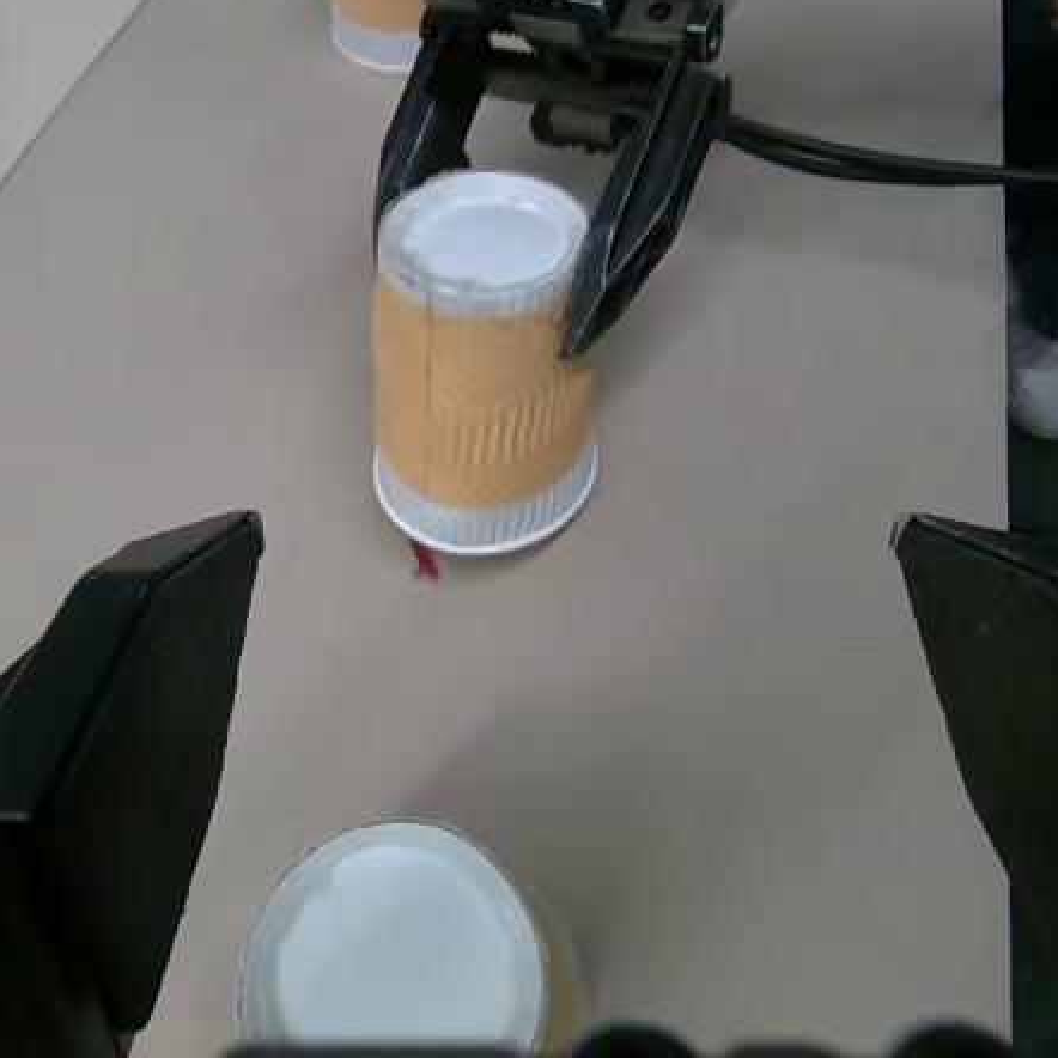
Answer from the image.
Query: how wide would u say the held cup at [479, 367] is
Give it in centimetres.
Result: Best guess: 5.5 centimetres.
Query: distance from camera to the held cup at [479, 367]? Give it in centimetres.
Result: The camera is 23.7 centimetres from the held cup at [479, 367].
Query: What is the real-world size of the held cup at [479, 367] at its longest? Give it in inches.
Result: 4.1 inches end to end.
